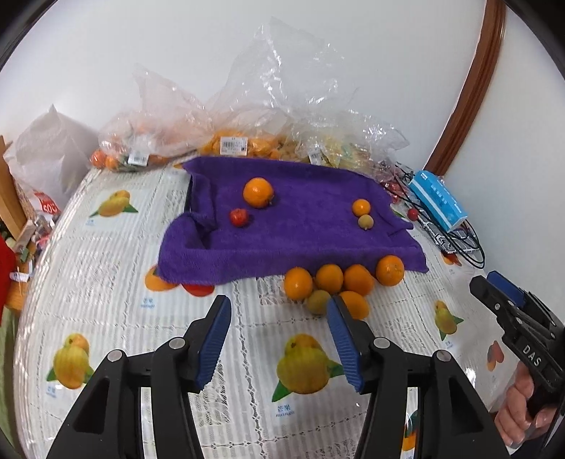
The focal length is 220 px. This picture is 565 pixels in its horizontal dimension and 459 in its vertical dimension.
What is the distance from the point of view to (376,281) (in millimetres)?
280

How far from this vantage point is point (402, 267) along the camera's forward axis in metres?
0.263

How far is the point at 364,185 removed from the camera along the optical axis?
1.370 feet

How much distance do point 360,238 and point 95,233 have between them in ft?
1.291

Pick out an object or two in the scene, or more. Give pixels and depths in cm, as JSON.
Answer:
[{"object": "purple towel", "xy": [301, 239], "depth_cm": 29.8}]

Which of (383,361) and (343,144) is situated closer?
(383,361)

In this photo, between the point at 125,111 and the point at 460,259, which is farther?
the point at 460,259

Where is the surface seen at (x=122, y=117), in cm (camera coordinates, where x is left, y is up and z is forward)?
(26.9, 19.7, 26.7)

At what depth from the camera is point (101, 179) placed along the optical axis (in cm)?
30.1

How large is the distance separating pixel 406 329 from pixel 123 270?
14.10 inches

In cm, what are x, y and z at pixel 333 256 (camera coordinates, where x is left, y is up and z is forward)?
(-5.9, -3.1, 24.9)

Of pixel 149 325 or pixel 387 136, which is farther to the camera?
pixel 387 136

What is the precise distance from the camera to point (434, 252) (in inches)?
14.02

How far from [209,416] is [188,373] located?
0.131 m

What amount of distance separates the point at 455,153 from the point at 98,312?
0.921m

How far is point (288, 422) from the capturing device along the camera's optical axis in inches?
5.42

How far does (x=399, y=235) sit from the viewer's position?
1.070 feet

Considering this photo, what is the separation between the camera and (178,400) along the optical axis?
44 mm
